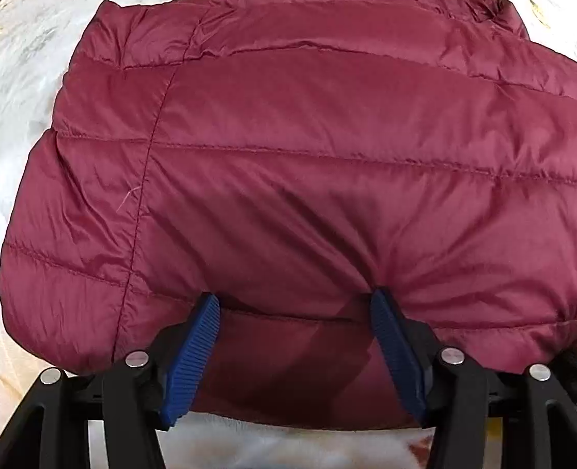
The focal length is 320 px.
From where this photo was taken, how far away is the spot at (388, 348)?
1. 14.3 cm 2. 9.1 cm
2
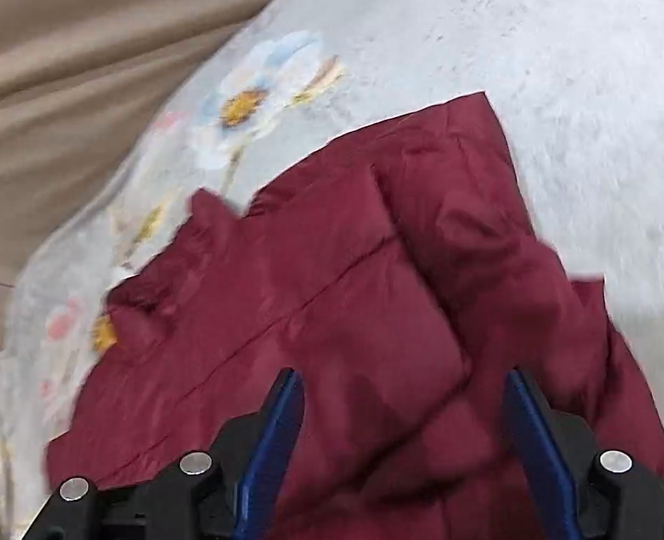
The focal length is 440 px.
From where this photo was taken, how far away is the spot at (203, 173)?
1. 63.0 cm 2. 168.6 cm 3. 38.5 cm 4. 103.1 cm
3
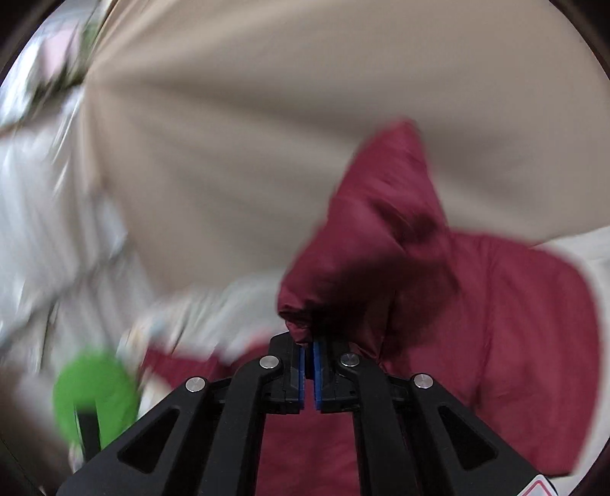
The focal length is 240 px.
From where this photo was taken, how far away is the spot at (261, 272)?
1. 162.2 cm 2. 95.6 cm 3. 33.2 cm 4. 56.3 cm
4
